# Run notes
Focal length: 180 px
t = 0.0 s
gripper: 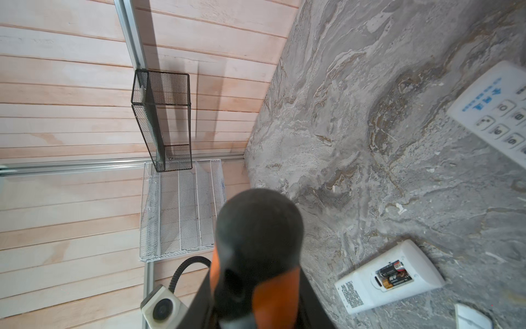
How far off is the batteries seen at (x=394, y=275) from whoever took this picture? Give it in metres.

0.242 m or so.

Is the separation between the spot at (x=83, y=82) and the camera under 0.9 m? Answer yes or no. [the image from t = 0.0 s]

yes

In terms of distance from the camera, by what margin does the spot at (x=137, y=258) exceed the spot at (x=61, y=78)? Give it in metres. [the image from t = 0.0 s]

It's 0.186 m farther away.

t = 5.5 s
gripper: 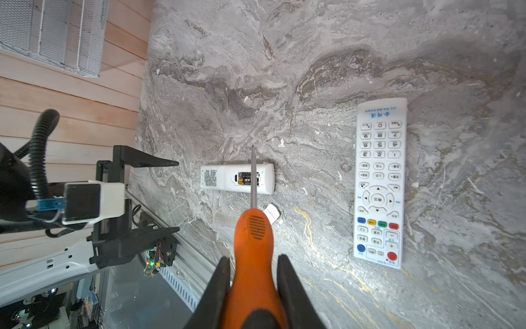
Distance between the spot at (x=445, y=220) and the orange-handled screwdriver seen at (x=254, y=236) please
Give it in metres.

Looks like 0.238 m.

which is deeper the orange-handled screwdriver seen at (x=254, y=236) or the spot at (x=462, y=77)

The spot at (x=462, y=77) is the farther one.

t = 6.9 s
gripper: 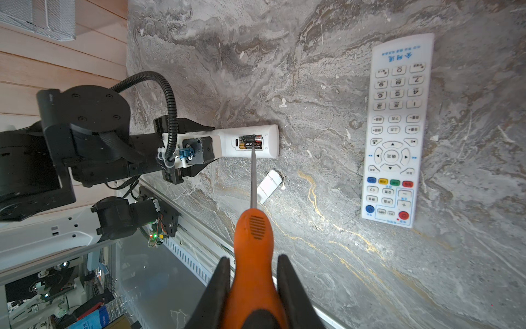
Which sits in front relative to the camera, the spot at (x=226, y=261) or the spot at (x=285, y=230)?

The spot at (x=226, y=261) is in front.

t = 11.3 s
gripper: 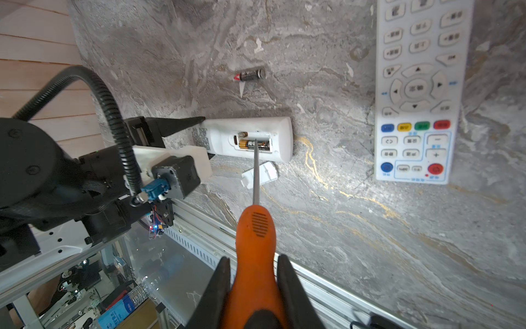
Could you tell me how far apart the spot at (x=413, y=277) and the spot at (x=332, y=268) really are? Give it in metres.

They're about 0.080 m apart.

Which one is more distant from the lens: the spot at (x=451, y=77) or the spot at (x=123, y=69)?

The spot at (x=123, y=69).

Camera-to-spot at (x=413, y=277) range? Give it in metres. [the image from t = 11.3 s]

It's about 0.188 m away.

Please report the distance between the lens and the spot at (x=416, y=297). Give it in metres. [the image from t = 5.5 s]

The depth is 0.208 m.

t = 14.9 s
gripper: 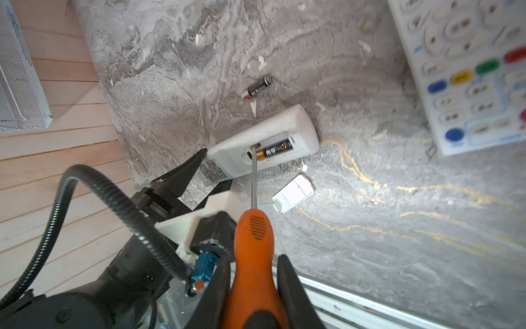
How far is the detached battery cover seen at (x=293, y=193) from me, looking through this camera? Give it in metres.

Its depth is about 0.228 m.

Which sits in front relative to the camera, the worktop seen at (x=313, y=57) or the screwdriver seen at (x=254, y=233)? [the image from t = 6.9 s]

The screwdriver is in front.

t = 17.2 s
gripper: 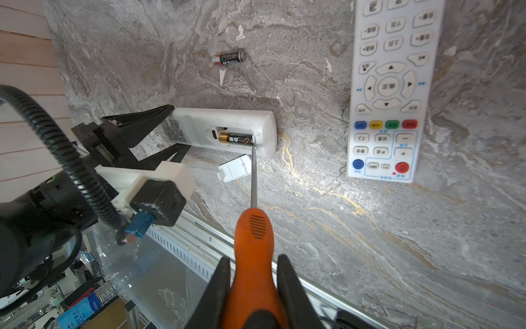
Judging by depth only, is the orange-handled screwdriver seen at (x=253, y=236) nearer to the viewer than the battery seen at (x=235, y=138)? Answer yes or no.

yes

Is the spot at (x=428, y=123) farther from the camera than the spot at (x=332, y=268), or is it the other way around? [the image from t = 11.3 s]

The more distant is the spot at (x=332, y=268).

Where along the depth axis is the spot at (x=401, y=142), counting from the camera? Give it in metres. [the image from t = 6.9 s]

Roughly 0.190 m.

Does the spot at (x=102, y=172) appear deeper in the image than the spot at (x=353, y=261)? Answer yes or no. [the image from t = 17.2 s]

no

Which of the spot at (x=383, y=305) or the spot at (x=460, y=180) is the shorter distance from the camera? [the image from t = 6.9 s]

I'd say the spot at (x=460, y=180).

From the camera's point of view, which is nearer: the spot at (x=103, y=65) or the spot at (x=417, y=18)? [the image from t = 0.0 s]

The spot at (x=417, y=18), by the look of it.

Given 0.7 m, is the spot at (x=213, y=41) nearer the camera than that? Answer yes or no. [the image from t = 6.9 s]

yes

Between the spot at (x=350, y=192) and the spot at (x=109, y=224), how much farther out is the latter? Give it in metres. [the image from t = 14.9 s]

By about 0.436 m.

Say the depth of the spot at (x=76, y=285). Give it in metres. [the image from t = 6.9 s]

Approximately 1.038 m.

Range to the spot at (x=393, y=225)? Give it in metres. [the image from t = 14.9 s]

0.173 m.

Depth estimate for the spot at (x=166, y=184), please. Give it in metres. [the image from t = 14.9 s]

It's 0.193 m away.

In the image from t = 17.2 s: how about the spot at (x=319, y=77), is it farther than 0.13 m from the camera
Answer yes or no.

yes

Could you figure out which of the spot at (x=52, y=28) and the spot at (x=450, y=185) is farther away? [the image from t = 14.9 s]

The spot at (x=52, y=28), by depth.

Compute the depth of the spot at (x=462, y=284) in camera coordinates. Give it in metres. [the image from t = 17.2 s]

About 0.159 m.

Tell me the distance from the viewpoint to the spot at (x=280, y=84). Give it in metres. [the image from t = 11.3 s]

I'd estimate 0.209 m.

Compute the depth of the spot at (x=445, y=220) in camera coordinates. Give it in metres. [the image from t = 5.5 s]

The camera is 0.197 m from the spot at (x=445, y=220).

